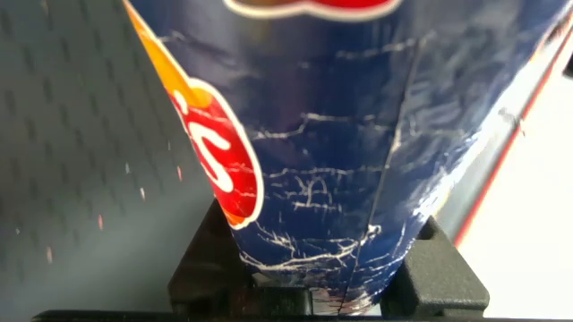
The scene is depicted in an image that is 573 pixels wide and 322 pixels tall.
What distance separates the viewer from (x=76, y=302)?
0.296 meters

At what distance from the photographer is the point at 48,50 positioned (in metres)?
0.207

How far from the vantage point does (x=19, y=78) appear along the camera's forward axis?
201 millimetres

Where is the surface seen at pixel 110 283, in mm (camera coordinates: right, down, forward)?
(-188, 124, 313)

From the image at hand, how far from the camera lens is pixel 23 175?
0.229m

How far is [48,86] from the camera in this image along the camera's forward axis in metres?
0.216

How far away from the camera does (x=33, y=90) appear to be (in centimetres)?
21.0

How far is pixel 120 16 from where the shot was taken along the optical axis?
0.229 meters

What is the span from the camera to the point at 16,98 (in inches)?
8.08

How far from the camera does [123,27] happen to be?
235 millimetres
